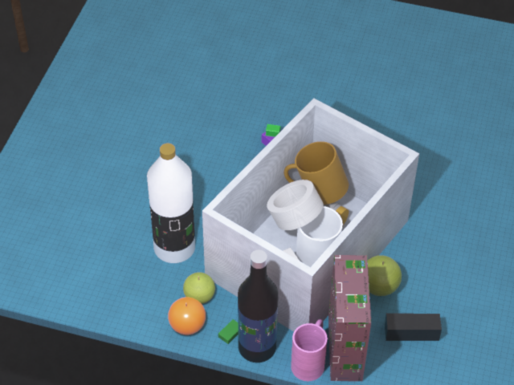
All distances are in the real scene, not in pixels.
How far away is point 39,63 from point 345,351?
2087mm

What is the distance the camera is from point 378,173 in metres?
2.538

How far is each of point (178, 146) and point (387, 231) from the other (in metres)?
0.537

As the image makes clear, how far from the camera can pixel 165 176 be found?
91.99 inches

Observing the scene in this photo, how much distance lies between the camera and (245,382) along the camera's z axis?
3235 mm

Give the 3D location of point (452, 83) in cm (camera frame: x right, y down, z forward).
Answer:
(46.7, -26.2, 287.5)

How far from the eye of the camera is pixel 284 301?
7.757ft

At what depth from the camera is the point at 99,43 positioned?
9.681 feet

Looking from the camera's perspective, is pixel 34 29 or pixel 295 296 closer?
pixel 295 296

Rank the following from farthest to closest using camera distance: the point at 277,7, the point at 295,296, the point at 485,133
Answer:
the point at 277,7 → the point at 485,133 → the point at 295,296

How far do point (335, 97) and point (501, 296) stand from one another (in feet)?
2.137

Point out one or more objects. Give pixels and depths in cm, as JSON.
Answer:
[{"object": "block", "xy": [229, 332], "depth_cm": 240.2}]

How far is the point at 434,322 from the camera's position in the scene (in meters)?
2.391

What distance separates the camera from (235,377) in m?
3.246

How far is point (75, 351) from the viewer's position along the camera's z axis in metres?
3.293

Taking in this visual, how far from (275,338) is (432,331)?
0.312 meters

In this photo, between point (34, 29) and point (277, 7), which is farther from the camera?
point (34, 29)

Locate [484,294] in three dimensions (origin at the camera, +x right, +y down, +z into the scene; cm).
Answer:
(47.0, 21.1, 248.3)
